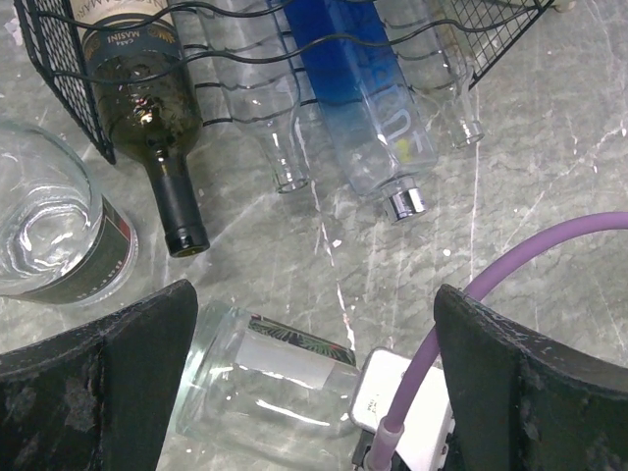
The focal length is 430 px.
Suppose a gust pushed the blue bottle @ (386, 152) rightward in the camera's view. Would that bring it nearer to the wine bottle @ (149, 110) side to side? No
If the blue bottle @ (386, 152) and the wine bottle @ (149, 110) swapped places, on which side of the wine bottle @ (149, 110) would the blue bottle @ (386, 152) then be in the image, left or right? Left
